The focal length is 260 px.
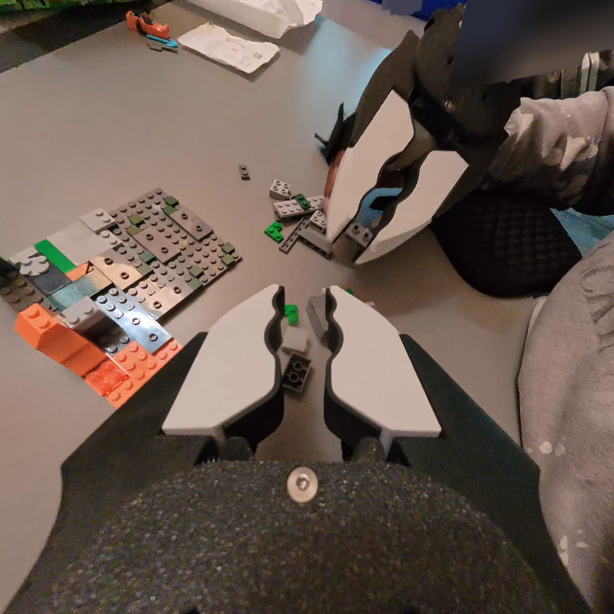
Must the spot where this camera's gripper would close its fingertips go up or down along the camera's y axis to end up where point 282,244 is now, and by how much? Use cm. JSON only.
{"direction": "up", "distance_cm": 4.6}

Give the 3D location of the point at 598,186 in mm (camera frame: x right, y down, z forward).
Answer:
(313, -130, 277)

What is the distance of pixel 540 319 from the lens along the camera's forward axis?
0.233m

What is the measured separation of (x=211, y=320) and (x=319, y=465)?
154mm

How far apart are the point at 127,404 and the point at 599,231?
1.782 feet

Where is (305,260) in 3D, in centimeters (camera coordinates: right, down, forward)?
(-0.1, -4.1, 22.8)

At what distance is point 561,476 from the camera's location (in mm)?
169

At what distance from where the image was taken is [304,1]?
1.422ft

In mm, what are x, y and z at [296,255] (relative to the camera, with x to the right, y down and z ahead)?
(-9, -46, 229)

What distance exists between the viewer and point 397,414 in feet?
0.218

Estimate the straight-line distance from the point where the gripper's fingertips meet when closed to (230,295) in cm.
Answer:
8.0

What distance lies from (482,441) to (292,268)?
182 mm

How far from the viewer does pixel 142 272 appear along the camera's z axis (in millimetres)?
183

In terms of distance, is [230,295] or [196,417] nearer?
[196,417]

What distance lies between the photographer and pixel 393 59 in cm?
14.9

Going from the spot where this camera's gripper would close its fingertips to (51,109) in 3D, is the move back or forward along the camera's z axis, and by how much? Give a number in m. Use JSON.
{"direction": "forward", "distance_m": 0.090}

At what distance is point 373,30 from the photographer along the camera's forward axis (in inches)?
20.11

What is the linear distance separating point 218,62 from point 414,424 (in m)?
0.453

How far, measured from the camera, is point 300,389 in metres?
0.171

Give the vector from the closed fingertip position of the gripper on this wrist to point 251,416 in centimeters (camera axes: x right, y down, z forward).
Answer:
(-1.3, 3.8, -7.7)

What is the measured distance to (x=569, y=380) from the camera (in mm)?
188

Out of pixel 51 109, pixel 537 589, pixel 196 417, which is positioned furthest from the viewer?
pixel 51 109

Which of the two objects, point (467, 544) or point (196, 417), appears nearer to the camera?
point (467, 544)

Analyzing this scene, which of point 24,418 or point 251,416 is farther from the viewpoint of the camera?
point 24,418

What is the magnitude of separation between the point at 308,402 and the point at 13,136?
321mm

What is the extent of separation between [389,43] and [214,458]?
723mm

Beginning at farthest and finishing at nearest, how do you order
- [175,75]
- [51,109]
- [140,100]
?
[175,75]
[140,100]
[51,109]
